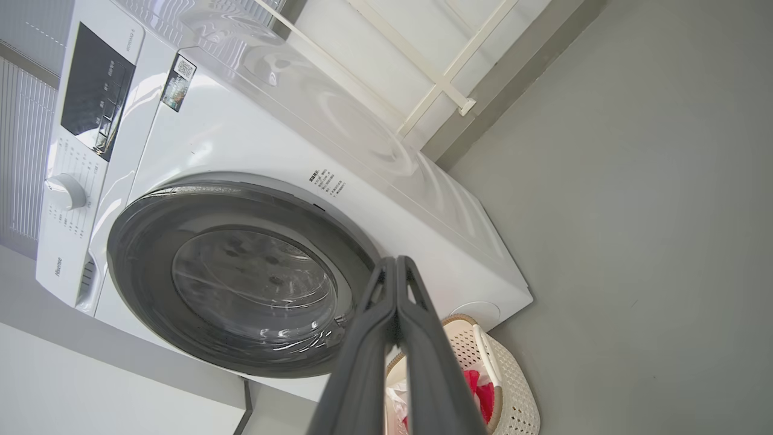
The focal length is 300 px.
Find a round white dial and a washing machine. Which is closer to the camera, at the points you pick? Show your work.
Round white dial: at (68, 195), depth ≈ 42.9 cm
Washing machine: at (237, 189), depth ≈ 37.8 cm
Depths: 37.8 < 42.9
Answer: washing machine
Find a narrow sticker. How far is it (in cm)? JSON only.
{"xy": [181, 74], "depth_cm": 34.5}
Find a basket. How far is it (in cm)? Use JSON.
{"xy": [522, 415], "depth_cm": 39.6}
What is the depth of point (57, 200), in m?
0.43
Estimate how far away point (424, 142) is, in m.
1.27
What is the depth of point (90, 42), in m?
0.34
